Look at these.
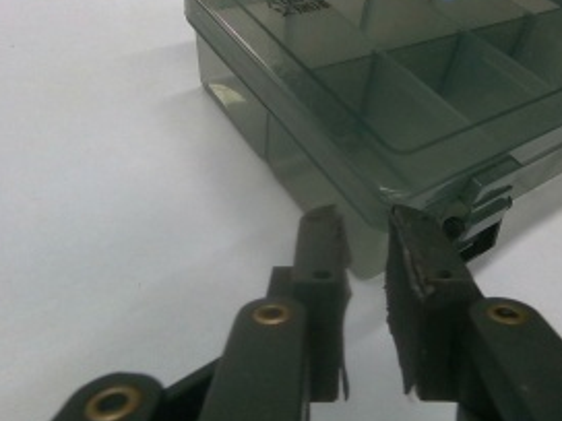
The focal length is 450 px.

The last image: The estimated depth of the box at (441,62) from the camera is 7.4 inches.
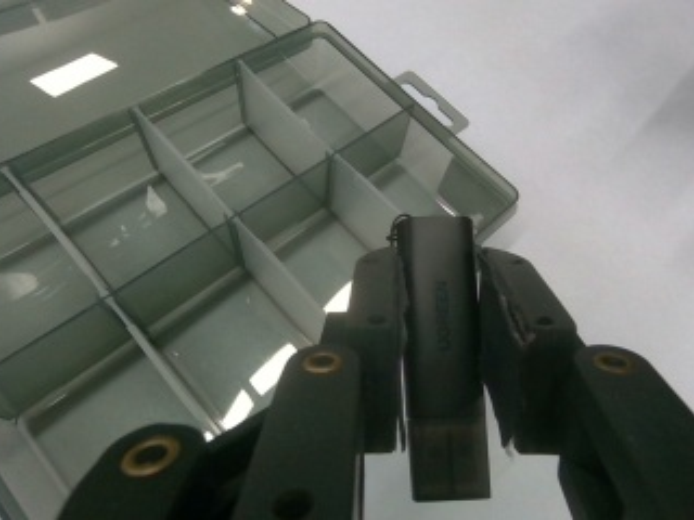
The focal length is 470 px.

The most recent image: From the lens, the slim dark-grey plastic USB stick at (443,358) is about 3.5 inches away.
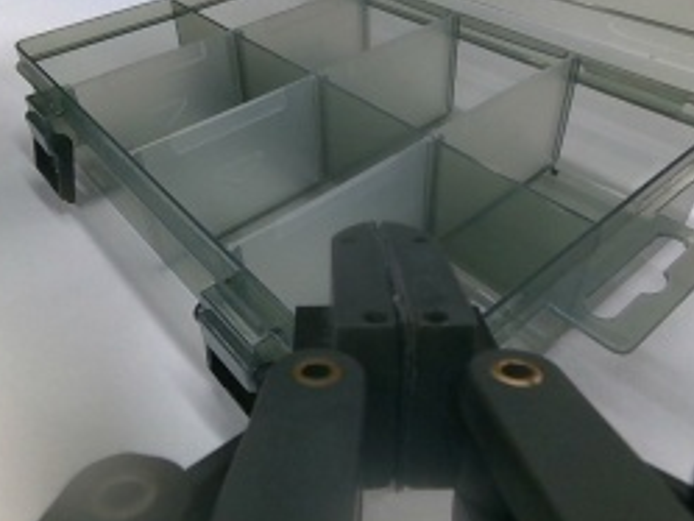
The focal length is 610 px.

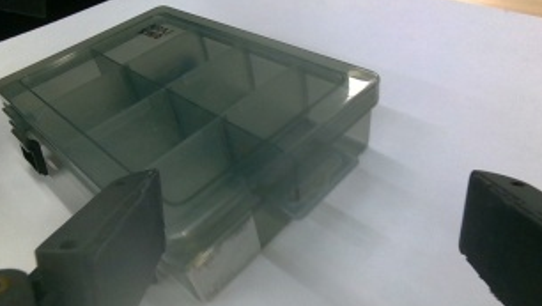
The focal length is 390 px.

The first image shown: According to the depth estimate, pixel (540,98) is 6.1 inches from the camera.
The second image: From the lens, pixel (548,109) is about 10.8 inches away.
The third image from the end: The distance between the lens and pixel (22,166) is 7.0 inches.
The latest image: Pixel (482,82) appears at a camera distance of 9.9 inches.
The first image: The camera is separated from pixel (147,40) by 9.3 inches.
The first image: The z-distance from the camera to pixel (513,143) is 5.4 inches.
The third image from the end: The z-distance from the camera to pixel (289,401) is 2.5 inches.
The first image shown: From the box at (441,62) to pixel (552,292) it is 4.1 inches.
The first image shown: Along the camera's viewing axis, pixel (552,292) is 6.0 inches out.
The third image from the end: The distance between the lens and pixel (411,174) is 9.5 inches.
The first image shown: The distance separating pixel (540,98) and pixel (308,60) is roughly 3.3 inches.
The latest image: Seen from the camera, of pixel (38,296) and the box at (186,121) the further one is the box at (186,121).
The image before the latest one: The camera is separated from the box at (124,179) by 6.2 inches.
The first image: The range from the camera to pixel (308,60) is 6.2 inches.
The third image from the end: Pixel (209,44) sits 10.5 inches from the camera.
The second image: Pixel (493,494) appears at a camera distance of 7.0 inches.
